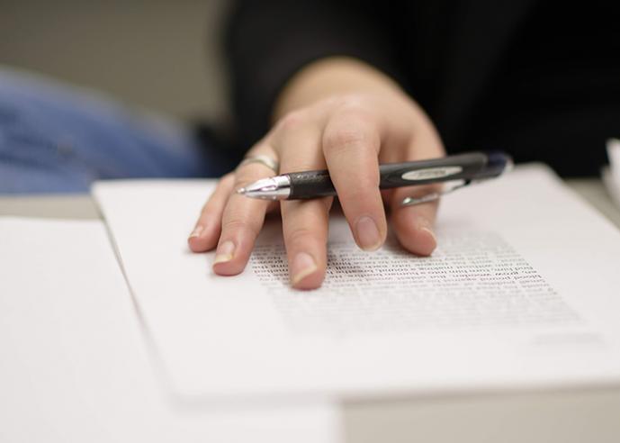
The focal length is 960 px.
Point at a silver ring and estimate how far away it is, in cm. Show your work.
Location: (262, 161)
Edge pixels: (241, 160), (279, 164)
Apparent size = sqrt((279 - 241)**2 + (164 - 160)**2) = 38 px
True size ~ 1.9 cm
Distance = focal length * true size / apparent size = 960 * 1.9 / 38 = 48.0 cm
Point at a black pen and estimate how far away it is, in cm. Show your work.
Location: (388, 178)
Edge pixels: (237, 192), (509, 165)
Apparent size = sqrt((509 - 237)**2 + (192 - 165)**2) = 273 px
True size ~ 13.5 cm
Distance = focal length * true size / apparent size = 960 * 13.5 / 273 = 47.5 cm
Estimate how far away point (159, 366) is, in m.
0.38
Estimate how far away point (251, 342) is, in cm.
38.7
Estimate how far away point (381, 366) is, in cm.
37.7
